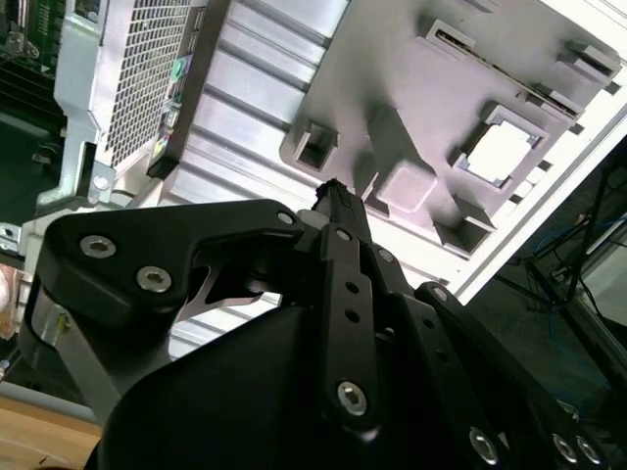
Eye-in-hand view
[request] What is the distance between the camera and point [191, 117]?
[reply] 0.34 m
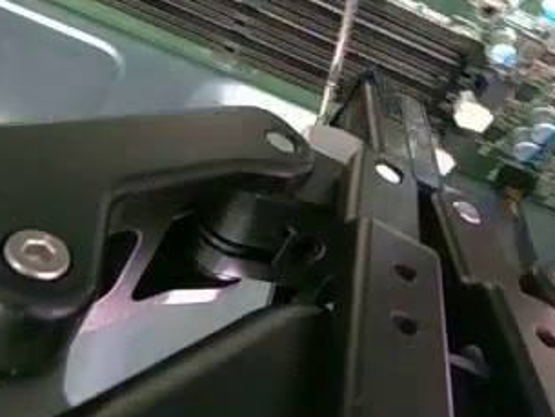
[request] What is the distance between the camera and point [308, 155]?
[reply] 0.12 m
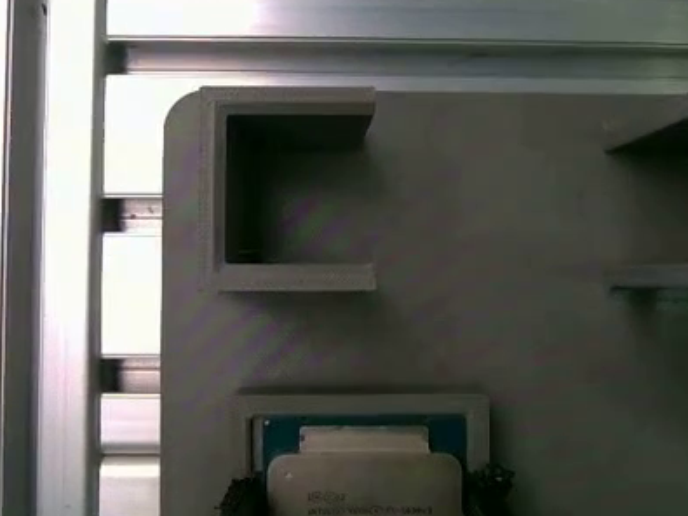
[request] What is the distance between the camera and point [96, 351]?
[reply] 0.17 m
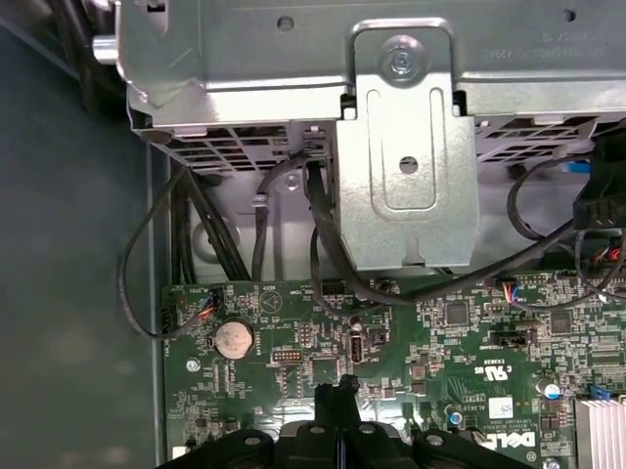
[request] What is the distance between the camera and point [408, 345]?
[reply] 0.22 m
